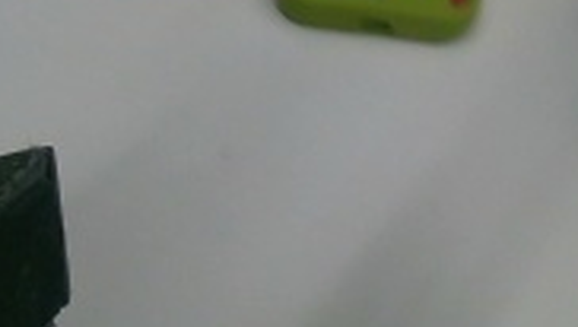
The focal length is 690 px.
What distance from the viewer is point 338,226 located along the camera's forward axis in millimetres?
209

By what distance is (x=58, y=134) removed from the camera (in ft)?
0.729

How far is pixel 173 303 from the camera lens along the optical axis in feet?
0.643

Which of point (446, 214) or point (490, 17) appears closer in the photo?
point (446, 214)

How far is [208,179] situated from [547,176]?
11.0 cm

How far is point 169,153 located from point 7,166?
13.6 centimetres

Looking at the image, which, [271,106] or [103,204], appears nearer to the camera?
[103,204]

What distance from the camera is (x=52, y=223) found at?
0.282ft

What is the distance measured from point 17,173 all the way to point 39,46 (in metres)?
0.172

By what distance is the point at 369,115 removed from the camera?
0.230 metres

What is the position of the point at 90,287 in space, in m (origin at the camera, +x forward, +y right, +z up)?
(0.198, -0.055, -0.034)

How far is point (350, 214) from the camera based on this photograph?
0.212 meters

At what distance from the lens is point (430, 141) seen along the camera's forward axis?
0.226m

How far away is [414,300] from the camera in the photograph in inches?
7.83

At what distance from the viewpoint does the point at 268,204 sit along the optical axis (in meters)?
0.212

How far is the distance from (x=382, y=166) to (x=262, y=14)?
0.075 m

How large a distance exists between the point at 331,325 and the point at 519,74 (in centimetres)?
11.5

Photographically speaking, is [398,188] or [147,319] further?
[398,188]

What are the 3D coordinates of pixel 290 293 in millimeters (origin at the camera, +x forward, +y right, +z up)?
(198, 1, -37)

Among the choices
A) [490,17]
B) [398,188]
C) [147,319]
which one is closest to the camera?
[147,319]

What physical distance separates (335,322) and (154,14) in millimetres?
128

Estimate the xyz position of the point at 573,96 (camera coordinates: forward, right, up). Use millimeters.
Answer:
(238, 101, 24)

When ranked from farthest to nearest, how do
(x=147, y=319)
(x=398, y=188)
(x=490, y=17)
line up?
(x=490, y=17) > (x=398, y=188) > (x=147, y=319)
